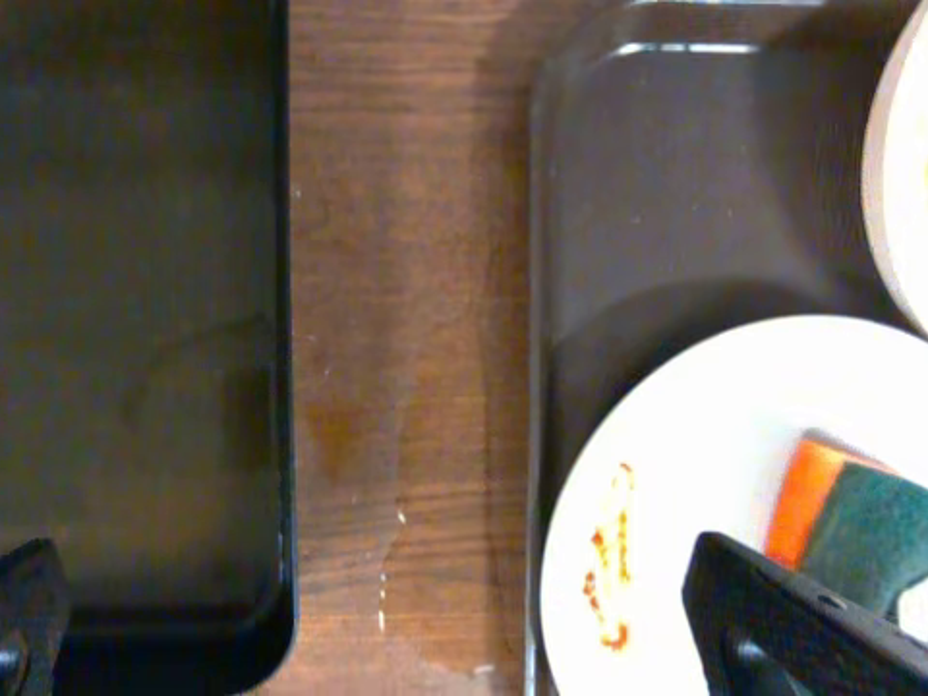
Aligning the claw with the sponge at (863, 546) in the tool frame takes 171 mm right and 87 mm down.
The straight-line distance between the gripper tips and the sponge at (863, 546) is 215 mm.
